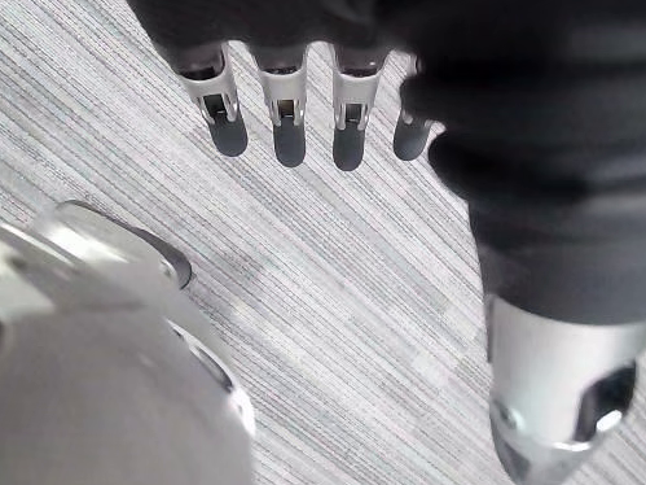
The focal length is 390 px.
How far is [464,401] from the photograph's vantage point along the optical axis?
0.755 m

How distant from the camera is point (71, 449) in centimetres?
11.1

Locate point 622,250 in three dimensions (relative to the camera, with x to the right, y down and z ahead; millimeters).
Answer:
(49, 1, 63)

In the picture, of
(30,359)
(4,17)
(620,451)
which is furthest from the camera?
(620,451)

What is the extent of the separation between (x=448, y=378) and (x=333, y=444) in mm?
251

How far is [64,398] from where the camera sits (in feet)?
0.397

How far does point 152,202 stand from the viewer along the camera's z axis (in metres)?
0.582

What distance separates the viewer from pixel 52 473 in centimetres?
10.1

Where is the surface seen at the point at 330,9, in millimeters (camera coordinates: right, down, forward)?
(2, -43, 75)

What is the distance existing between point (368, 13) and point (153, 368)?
0.531 feet

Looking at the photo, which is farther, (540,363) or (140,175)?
(140,175)

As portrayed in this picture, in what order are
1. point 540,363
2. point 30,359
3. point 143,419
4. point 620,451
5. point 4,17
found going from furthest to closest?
point 620,451 → point 4,17 → point 143,419 → point 30,359 → point 540,363

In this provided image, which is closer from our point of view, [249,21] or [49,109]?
[249,21]

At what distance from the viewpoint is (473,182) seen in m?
0.069

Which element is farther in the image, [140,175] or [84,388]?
[140,175]

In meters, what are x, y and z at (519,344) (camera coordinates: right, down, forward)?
(0.042, 0.022, 0.082)

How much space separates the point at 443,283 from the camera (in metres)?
0.732

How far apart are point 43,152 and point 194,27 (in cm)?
58.6

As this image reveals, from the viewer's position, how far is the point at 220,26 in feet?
0.277

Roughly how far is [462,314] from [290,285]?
1.138 ft

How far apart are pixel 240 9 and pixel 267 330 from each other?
593mm

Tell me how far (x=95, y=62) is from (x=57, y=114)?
8.8cm

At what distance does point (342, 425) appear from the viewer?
0.679 meters
